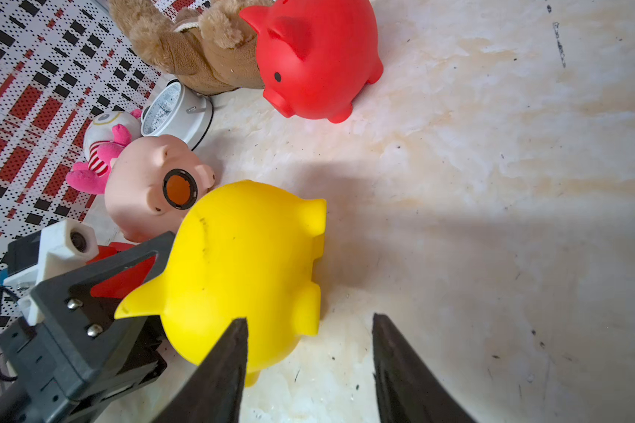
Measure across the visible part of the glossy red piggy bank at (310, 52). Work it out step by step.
Real span ≈ 10.7 cm
Opposite edges: (259, 67), (377, 33)
Span in the image = √((377 − 259)² + (67 − 33)²) = 123 px
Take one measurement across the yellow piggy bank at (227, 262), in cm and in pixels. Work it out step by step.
Real span ≈ 9.0 cm
Opposite edges: (177, 233), (319, 317)
Span in the image = √((319 − 177)² + (317 − 233)²) = 165 px
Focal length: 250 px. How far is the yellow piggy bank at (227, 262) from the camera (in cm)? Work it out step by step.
Distance from the camera = focal length × real span ÷ span in the image = 250 × 9.0 ÷ 165 = 13.6 cm
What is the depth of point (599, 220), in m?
0.137
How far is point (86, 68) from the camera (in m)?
0.596
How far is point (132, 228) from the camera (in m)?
0.273
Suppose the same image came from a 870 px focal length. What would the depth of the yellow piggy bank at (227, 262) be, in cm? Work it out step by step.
Distance from the camera = focal length × real span ÷ span in the image = 870 × 9.0 ÷ 165 = 47.5 cm
